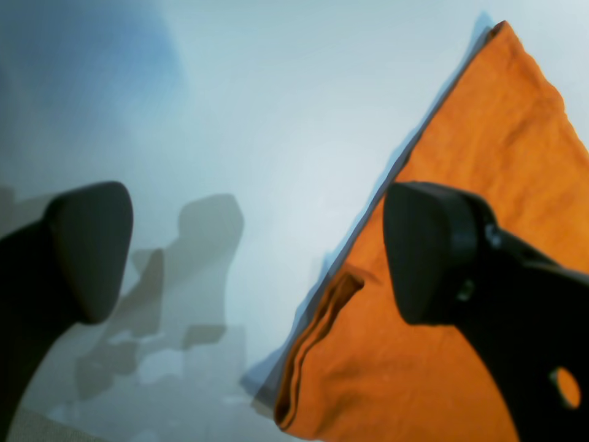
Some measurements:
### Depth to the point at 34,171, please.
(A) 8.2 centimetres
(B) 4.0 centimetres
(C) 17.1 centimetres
C

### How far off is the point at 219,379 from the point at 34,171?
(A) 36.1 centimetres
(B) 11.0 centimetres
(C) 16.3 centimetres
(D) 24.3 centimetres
C

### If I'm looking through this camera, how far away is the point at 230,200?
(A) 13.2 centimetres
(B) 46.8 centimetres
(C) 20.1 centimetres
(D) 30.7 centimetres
C

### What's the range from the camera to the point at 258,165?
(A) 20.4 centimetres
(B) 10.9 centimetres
A

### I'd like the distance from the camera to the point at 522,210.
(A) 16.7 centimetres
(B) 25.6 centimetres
B

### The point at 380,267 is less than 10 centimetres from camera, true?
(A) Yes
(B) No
B

